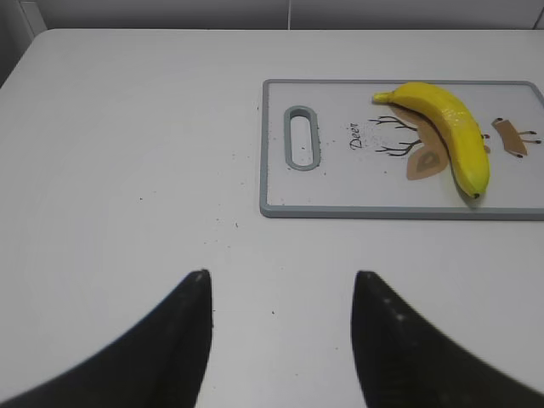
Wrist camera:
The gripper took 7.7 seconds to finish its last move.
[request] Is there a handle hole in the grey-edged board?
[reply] Yes, there is.
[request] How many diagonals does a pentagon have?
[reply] A pentagon has five diagonals.
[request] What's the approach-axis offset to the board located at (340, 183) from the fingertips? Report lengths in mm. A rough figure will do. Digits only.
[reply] 322
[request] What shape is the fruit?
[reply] It is long and curved.
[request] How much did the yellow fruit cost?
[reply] Can't tell from the photo.
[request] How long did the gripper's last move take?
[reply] It took 7.7 seconds.
